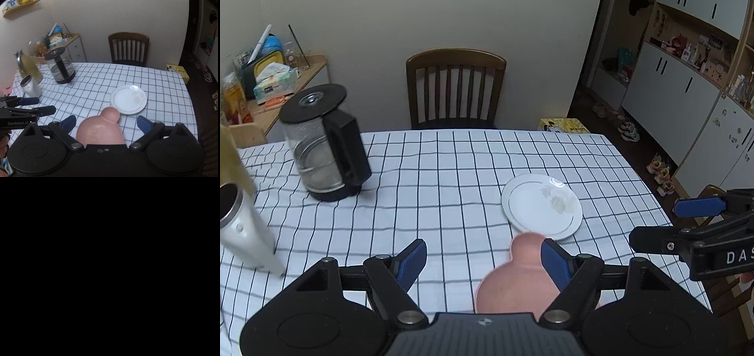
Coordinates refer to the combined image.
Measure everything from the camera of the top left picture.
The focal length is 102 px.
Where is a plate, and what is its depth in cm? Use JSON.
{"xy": [129, 99], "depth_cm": 43.3}
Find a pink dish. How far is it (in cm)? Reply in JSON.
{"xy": [100, 130], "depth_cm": 35.6}
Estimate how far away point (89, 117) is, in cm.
36.7
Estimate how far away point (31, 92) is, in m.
0.423
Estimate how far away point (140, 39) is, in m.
0.980
